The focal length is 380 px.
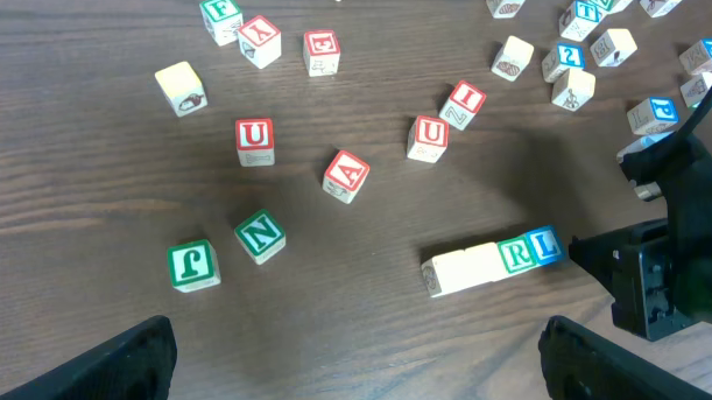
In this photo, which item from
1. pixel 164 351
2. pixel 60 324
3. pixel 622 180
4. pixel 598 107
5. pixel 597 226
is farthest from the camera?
pixel 598 107

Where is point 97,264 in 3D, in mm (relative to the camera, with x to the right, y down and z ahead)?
(-199, 49, 287)

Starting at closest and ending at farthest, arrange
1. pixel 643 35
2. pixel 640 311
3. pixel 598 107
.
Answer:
pixel 640 311 < pixel 598 107 < pixel 643 35

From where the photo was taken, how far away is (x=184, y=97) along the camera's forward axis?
1.074ft

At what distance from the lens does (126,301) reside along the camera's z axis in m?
0.28

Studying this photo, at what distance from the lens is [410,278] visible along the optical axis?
32.5 centimetres

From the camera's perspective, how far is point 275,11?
0.41 meters

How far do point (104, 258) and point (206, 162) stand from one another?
0.11 meters

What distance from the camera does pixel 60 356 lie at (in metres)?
0.26

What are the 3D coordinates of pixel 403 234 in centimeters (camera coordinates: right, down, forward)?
(4.3, 3.1, 33.8)

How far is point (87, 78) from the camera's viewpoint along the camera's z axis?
0.34 m

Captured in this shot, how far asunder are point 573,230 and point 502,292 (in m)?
0.10

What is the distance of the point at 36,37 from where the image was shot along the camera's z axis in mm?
350

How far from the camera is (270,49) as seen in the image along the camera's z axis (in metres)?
0.36

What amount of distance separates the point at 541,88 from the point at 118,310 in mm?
471

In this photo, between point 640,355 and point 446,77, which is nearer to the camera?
point 640,355

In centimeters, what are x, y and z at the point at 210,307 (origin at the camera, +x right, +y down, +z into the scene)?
(-11.2, 8.3, 29.0)

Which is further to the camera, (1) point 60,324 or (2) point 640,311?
(1) point 60,324

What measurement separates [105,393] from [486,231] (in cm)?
33.1

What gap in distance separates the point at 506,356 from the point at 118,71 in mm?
431

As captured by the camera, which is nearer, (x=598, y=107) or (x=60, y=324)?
(x=60, y=324)

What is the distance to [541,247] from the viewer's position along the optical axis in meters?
0.32

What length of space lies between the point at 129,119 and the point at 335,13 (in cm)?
24.0
